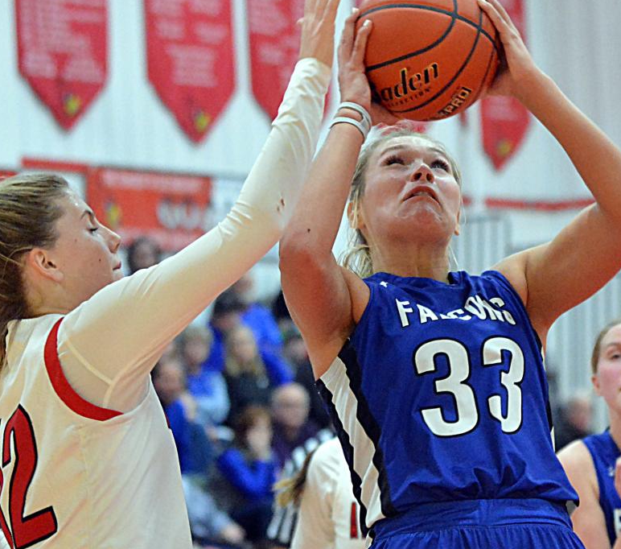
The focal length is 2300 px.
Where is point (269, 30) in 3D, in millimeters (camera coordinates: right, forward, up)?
(-443, 24560, 2602)

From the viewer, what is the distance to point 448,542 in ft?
15.8

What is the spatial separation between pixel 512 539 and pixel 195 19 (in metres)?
19.1

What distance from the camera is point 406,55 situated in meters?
5.47

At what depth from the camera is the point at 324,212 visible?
16.8 feet

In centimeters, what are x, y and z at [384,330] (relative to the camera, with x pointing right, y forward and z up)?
(17, 521, -13)

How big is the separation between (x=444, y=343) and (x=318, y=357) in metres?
0.35

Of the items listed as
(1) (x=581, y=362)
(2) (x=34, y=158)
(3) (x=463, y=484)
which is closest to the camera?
(3) (x=463, y=484)

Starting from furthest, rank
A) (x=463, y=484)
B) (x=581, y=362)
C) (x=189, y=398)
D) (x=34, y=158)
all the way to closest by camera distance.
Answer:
(x=581, y=362), (x=34, y=158), (x=189, y=398), (x=463, y=484)

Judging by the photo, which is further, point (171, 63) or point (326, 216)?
point (171, 63)

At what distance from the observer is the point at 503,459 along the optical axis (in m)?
4.90

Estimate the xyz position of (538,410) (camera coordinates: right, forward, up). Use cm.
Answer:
(52, 521, -31)

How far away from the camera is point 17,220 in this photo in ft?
17.4

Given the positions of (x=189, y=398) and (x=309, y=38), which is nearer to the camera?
(x=309, y=38)

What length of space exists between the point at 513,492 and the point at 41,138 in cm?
1716

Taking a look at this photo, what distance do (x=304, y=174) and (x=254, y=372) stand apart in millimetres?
13750

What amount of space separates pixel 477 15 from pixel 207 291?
128 cm

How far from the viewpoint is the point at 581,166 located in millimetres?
5403

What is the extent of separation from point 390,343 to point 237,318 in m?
14.8

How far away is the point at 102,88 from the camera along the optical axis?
2249 cm

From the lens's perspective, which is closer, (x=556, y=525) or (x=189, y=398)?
(x=556, y=525)

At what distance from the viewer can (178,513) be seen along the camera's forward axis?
5.07 meters

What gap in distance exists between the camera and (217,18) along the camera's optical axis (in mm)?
23977
